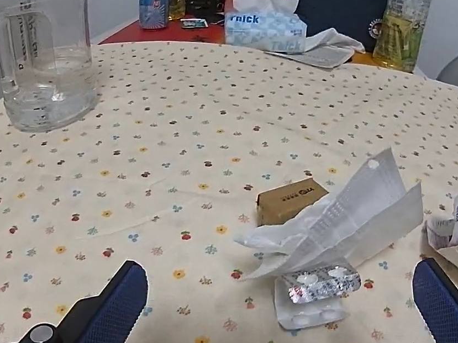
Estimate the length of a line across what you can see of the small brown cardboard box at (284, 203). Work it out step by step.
Actual span ~ 5.0 cm
Endpoints: (257, 212), (326, 190)
Span in pixels = sqrt((326 - 257)**2 + (212 - 190)**2) = 72 px
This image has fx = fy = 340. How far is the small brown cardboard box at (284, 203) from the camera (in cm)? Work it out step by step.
Distance from the camera = focal length * actual span / span in pixels = 340 * 5.0 / 72 = 23.6 cm
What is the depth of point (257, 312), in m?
0.19
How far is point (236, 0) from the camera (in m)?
0.53
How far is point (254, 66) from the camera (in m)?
0.50
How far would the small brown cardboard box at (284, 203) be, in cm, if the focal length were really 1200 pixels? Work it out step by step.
Distance from the camera = focal length * actual span / span in pixels = 1200 * 5.0 / 72 = 83.3 cm
